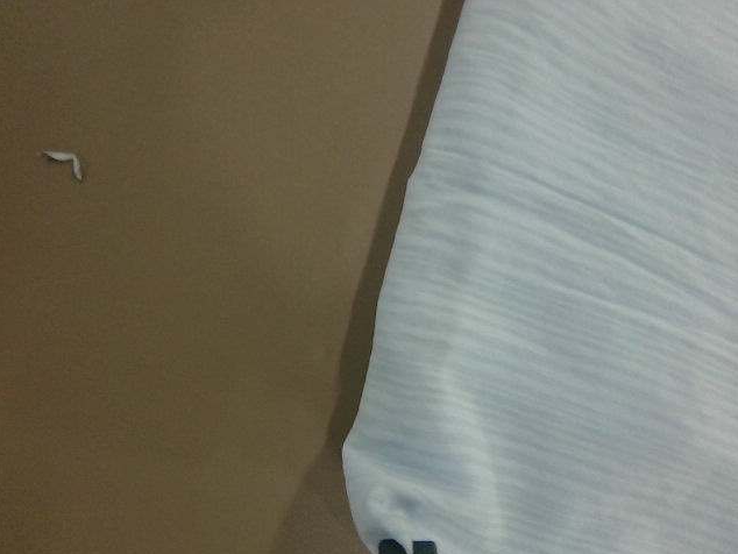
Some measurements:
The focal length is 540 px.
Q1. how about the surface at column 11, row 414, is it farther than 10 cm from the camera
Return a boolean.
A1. true

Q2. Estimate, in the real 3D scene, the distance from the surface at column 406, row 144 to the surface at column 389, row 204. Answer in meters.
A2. The distance is about 0.021 m.

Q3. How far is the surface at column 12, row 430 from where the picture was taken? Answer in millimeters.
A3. That's 169 mm.

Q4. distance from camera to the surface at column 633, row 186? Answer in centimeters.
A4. I'd say 19.3 cm.

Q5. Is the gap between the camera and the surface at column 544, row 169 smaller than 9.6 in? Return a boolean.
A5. true

